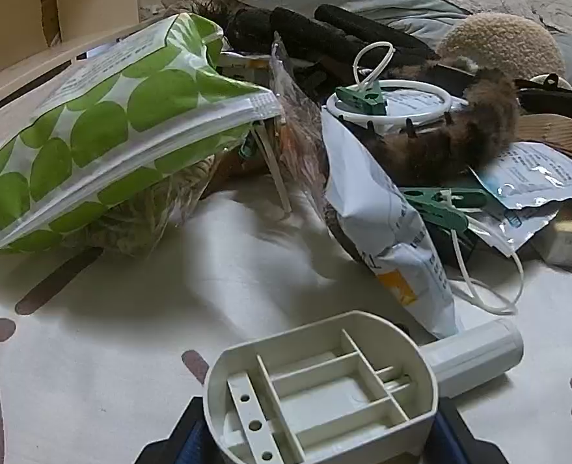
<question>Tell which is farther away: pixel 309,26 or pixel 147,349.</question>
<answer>pixel 309,26</answer>
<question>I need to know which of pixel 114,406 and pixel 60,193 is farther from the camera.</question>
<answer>pixel 60,193</answer>
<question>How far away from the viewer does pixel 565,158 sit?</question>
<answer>21.2 cm</answer>
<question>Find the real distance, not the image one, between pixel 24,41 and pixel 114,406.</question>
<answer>103.2 cm</answer>
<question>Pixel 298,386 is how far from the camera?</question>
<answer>10.6 cm</answer>
